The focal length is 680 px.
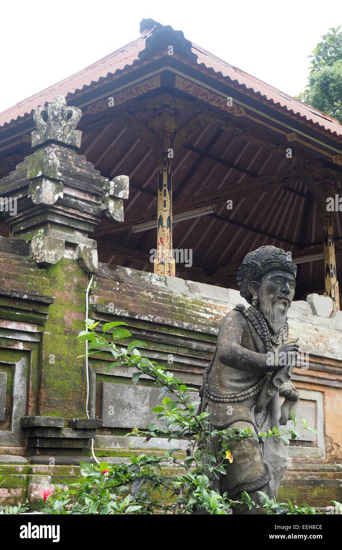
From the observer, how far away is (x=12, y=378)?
18.9 feet

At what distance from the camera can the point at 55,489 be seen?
17.8ft

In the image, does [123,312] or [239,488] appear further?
[123,312]

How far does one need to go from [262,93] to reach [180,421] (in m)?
4.91

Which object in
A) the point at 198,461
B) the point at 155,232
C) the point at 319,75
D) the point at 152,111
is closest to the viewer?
the point at 198,461

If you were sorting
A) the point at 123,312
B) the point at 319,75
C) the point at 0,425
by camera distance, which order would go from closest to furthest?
the point at 0,425
the point at 123,312
the point at 319,75

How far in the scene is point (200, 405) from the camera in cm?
471

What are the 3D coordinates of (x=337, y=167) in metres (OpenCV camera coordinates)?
(2.39, -1.53, 9.79)

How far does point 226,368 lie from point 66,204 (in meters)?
2.54

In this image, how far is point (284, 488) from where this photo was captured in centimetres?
790

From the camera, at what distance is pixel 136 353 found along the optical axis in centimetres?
411

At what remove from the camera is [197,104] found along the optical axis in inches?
334

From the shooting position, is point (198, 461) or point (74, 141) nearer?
point (198, 461)

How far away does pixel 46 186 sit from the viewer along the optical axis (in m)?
6.13

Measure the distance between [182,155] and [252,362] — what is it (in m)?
7.58

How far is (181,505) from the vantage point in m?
4.16

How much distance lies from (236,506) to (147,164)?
8.06 m

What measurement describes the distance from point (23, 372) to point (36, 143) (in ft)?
7.19

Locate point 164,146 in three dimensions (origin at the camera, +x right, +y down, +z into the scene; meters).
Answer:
(-0.09, -1.61, 8.56)

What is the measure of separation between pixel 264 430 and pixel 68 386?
2.03 metres

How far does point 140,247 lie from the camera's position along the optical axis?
14.1 meters

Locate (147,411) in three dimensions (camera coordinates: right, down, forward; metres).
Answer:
(-0.23, 1.33, 6.71)

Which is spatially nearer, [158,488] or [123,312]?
[158,488]
